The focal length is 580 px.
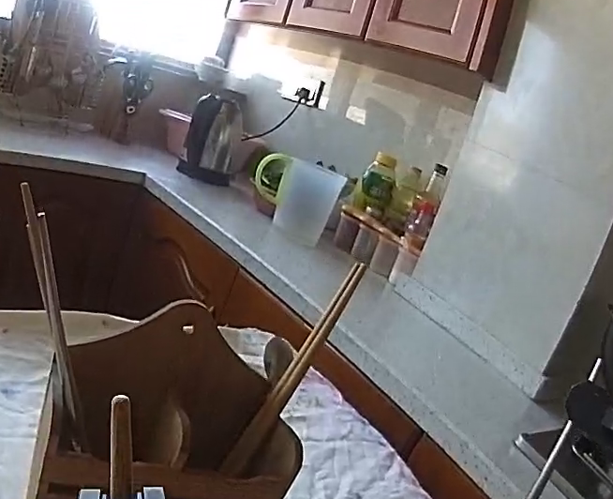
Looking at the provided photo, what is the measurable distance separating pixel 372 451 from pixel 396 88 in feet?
3.744

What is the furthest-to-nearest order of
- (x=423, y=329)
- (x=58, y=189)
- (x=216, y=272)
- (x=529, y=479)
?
1. (x=58, y=189)
2. (x=216, y=272)
3. (x=423, y=329)
4. (x=529, y=479)

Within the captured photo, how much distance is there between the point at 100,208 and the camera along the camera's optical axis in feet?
4.261

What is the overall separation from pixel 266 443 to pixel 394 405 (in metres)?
0.426

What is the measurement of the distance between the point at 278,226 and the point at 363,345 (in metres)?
0.536

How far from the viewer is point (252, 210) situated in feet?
4.441

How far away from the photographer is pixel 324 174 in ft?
3.958

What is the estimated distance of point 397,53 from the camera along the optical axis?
1.261 metres

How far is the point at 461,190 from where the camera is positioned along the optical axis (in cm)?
109.1

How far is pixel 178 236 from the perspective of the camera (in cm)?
119.3

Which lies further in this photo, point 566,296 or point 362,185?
point 362,185

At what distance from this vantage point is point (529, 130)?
0.991 metres

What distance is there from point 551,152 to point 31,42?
1287 mm

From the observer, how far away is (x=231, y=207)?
130.3cm

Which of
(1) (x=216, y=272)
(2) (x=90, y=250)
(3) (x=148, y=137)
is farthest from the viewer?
(3) (x=148, y=137)

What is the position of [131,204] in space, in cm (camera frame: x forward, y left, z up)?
(134.2, 41.2, 11.1)

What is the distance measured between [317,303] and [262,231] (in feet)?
1.135

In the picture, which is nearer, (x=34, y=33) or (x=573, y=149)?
(x=573, y=149)

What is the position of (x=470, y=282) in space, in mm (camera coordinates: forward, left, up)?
(1050, -309, -49)

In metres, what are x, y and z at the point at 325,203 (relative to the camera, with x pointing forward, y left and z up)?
(1.226, -0.043, 0.097)

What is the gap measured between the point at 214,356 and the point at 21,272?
106.8 cm

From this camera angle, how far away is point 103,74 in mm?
1571

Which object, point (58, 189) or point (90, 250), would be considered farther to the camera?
point (90, 250)
